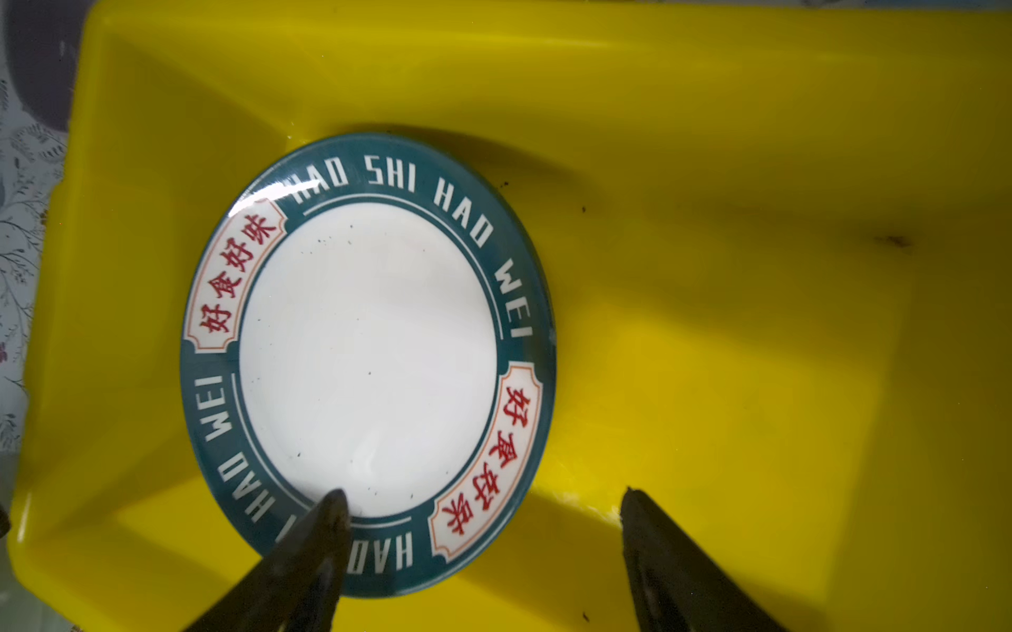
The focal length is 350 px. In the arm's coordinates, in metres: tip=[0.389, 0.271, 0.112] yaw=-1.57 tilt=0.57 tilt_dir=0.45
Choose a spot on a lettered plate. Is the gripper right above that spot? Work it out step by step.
Lettered plate: at (367, 356)
Going straight down, the gripper lands at: (519, 446)
Error right in the image ≈ -0.081 m
Error up in the image ≈ 0.032 m
Image right, in the arm's axes = (cos(yaw), sin(yaw)) = (cos(-1.57), sin(-1.57)) = (0.001, -1.000)
Image up, in the arm's axes = (-sin(yaw), cos(yaw)) = (1.000, 0.001)
Move = error right · image right + error up · image up = -0.081 · (0.001, -1.000) + 0.032 · (1.000, 0.001) = (0.032, 0.081) m
Goal = tip + move = (0.389, 0.271) + (0.032, 0.081) = (0.421, 0.352) m
Distance to move = √(0.032² + 0.081²) = 0.087 m
Lined up (within 0.02 m)? 0.087 ≥ 0.02, so no
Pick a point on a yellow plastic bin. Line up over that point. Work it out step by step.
Yellow plastic bin: at (753, 167)
Going straight down, the gripper lands at: (519, 446)
Error right in the image ≈ 0.086 m
Error up in the image ≈ 0.099 m
Image right, in the arm's axes = (cos(yaw), sin(yaw)) = (cos(-1.57), sin(-1.57)) = (0.001, -1.000)
Image up, in the arm's axes = (-sin(yaw), cos(yaw)) = (1.000, 0.001)
Move = error right · image right + error up · image up = 0.086 · (0.001, -1.000) + 0.099 · (1.000, 0.001) = (0.099, -0.086) m
Goal = tip + move = (0.389, 0.271) + (0.099, -0.086) = (0.488, 0.185) m
Distance to move = √(0.099² + (-0.086)²) = 0.131 m
Lined up already (within 0.02 m)? 0.131 ≥ 0.02, so no
